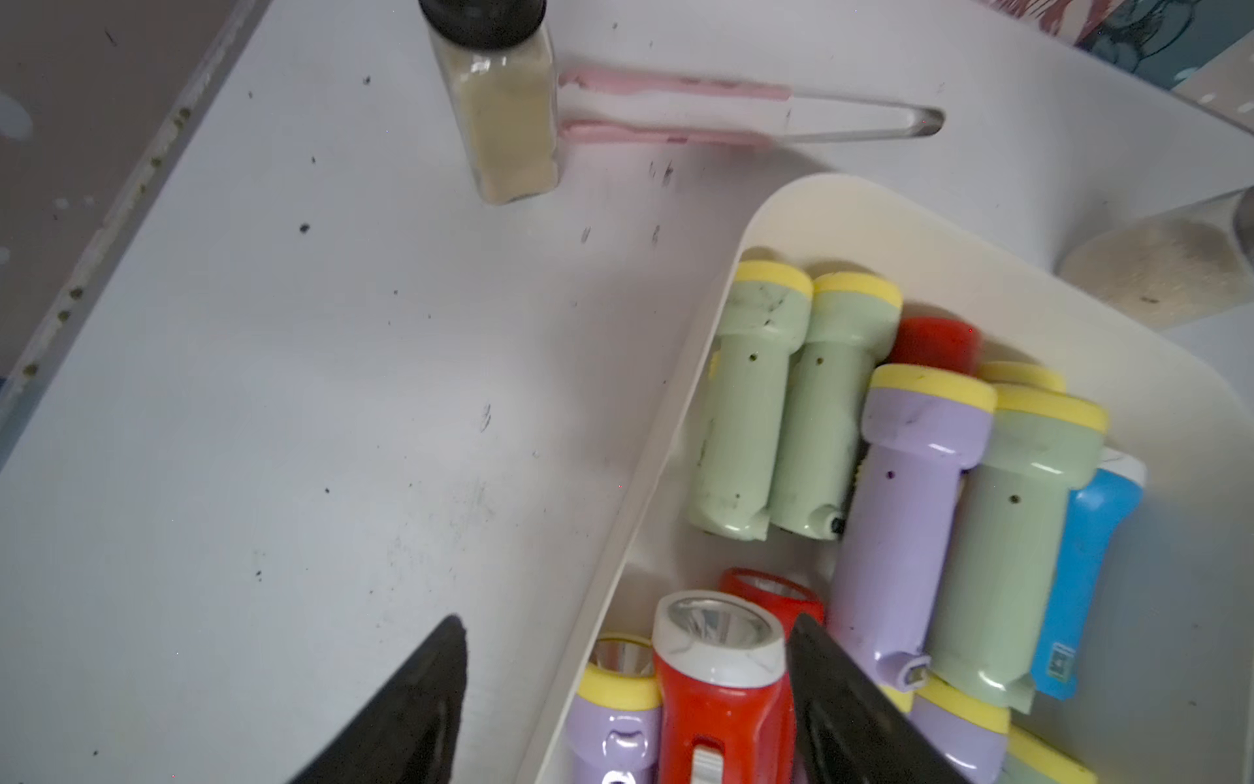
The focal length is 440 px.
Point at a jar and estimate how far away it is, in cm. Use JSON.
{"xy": [490, 36], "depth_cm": 15.2}
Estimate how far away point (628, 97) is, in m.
0.256
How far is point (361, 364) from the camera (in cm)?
21.7
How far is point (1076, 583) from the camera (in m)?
0.217
